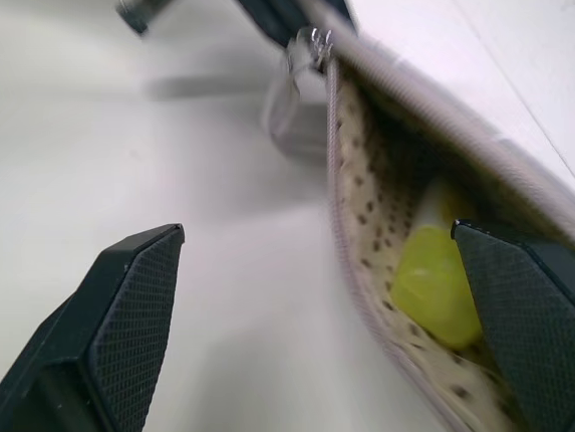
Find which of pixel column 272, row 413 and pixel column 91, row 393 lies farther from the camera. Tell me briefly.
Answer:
pixel column 272, row 413
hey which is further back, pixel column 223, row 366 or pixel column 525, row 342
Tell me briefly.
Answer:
pixel column 223, row 366
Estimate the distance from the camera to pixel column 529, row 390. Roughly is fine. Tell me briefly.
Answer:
70 mm, roughly.
